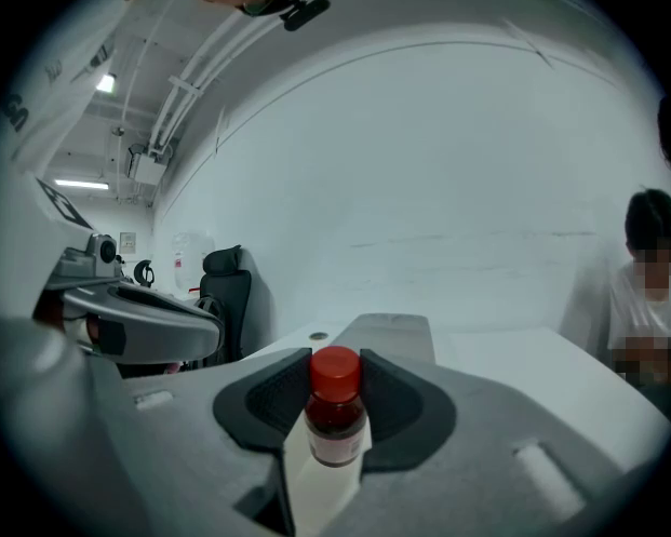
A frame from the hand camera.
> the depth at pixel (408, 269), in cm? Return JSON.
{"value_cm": 52.0}
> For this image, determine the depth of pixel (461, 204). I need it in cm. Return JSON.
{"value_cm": 43.2}
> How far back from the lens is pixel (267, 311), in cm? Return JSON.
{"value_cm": 82.7}
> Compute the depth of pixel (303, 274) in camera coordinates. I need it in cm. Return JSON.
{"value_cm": 71.0}
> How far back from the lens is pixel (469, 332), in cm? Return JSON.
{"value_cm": 43.3}
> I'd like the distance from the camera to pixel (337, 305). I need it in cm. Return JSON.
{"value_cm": 64.2}
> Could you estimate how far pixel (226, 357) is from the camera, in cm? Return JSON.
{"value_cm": 67.1}
